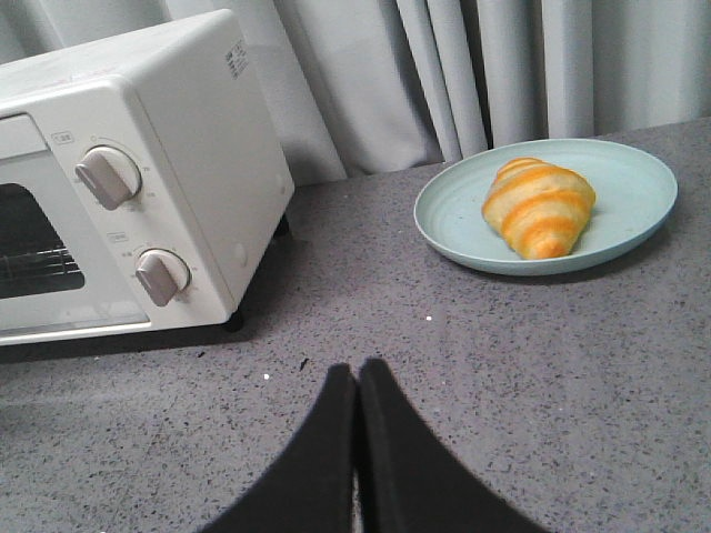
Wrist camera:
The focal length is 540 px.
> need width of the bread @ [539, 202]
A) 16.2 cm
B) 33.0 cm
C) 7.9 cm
C
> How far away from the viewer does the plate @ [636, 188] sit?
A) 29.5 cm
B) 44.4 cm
B
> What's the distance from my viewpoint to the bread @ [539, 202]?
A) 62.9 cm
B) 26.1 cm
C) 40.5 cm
C
